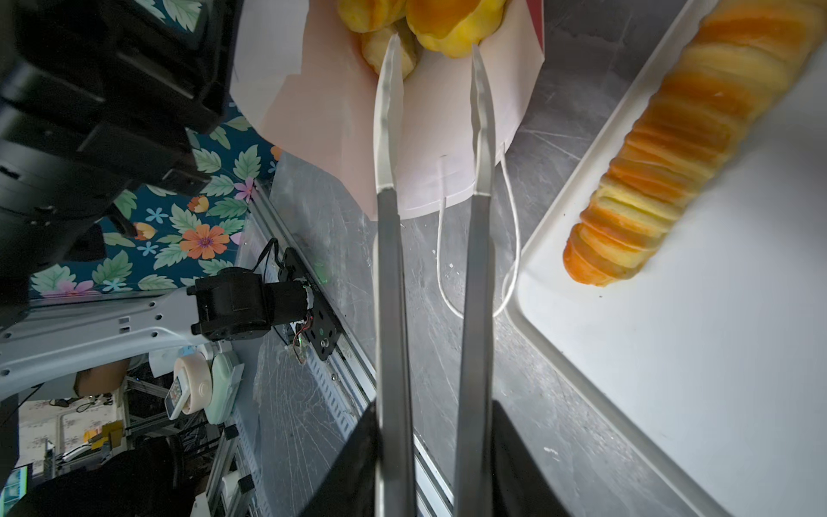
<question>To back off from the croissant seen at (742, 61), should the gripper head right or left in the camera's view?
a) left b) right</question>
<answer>a</answer>
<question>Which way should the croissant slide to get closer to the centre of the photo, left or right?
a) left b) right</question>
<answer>a</answer>
